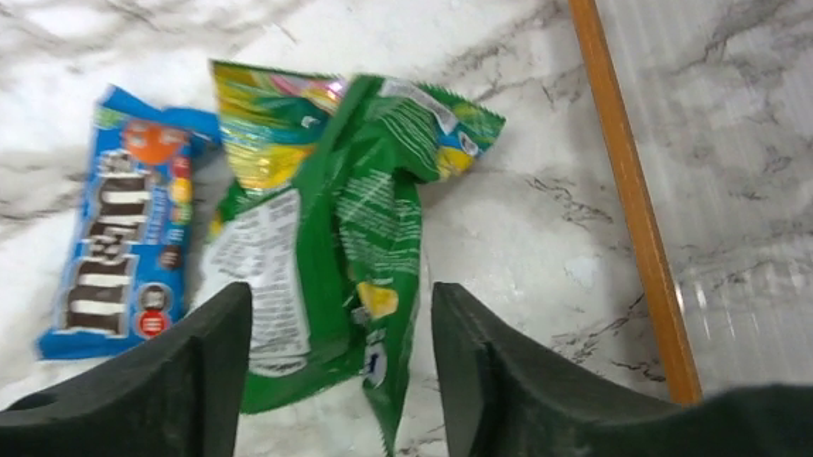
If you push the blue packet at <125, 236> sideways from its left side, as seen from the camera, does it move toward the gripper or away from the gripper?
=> Toward the gripper.
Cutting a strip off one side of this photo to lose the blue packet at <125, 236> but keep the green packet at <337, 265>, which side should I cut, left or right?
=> Left.
